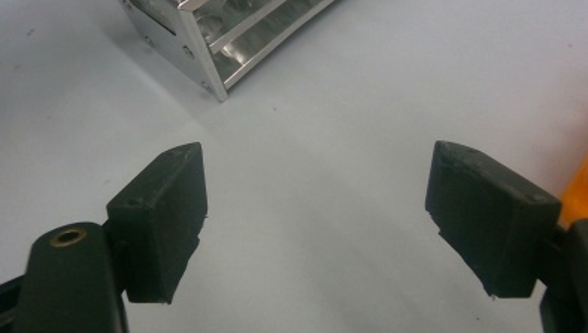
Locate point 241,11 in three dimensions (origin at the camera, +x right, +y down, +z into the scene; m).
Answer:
(-0.031, -0.092, 0.192)

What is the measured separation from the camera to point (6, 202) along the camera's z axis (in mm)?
197

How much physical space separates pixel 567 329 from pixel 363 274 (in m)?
0.099

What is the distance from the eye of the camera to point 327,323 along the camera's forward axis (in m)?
0.150

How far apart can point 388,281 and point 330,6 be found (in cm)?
20.6

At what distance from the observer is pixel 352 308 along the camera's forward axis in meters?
0.152

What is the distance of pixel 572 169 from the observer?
0.172 meters

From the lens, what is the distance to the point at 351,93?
211 mm

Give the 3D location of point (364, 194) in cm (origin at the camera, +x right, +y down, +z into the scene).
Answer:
(3.9, 1.5, 17.8)

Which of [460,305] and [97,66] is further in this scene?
[97,66]

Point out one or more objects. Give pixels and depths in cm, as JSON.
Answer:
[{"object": "metal rack", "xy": [224, 32], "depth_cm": 18.6}]

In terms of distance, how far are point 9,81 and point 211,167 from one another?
0.189 meters

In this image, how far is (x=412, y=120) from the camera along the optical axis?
7.76 inches

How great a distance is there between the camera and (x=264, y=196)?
0.183 m

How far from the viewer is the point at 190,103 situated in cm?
22.0

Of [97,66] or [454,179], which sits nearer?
[454,179]

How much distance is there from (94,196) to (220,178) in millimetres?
77

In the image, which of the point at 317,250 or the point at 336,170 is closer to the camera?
the point at 317,250
